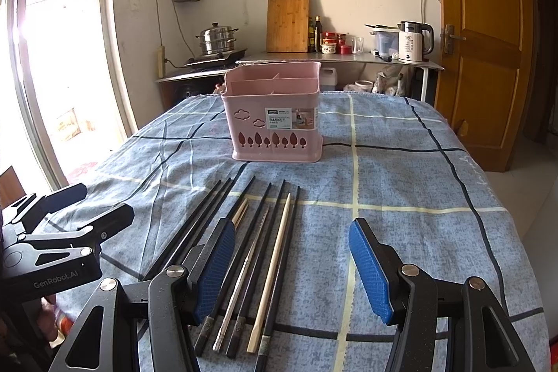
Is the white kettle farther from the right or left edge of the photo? left
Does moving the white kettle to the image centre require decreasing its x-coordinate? yes
